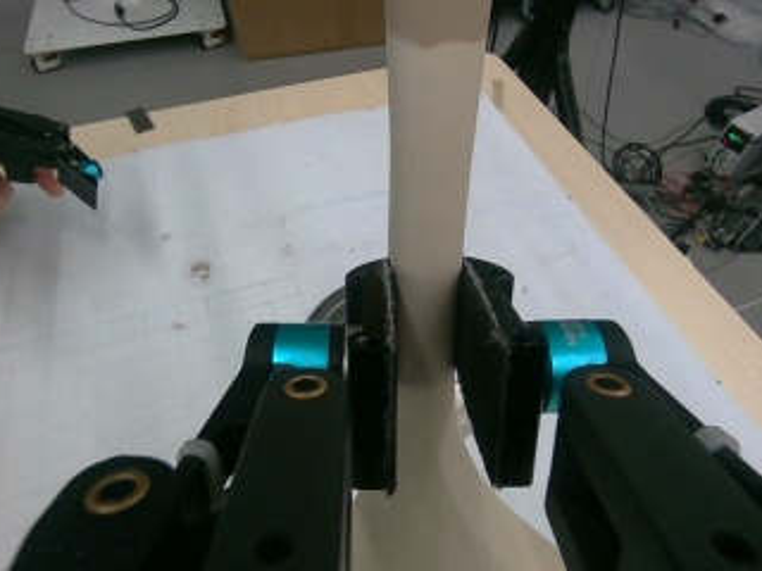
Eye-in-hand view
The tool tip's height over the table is two hundred thirty-five millimetres.
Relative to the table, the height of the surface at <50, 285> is zero millimetres.
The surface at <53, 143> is one hundred millimetres above the table.
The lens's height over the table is three hundred twenty-seven millimetres.
